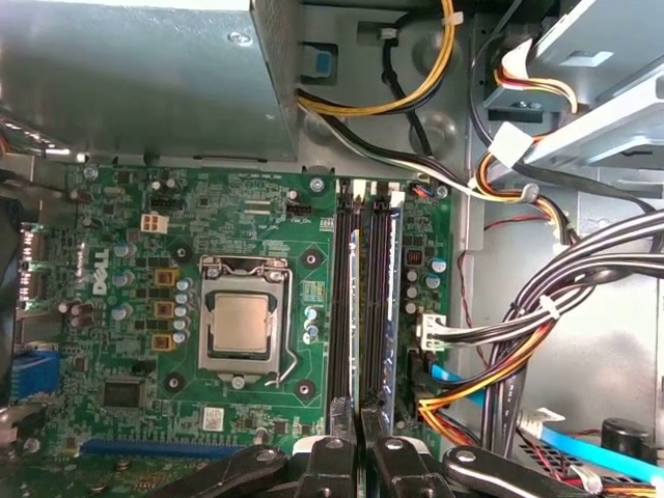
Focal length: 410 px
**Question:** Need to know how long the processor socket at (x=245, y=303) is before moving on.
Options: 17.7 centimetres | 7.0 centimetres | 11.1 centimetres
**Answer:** 7.0 centimetres

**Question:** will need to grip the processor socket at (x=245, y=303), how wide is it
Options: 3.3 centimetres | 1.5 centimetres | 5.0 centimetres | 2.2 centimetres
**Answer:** 5.0 centimetres

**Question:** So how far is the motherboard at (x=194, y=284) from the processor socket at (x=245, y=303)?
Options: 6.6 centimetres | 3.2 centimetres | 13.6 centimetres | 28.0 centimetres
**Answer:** 3.2 centimetres

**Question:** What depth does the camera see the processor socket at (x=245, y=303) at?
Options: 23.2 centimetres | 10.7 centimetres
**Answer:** 23.2 centimetres

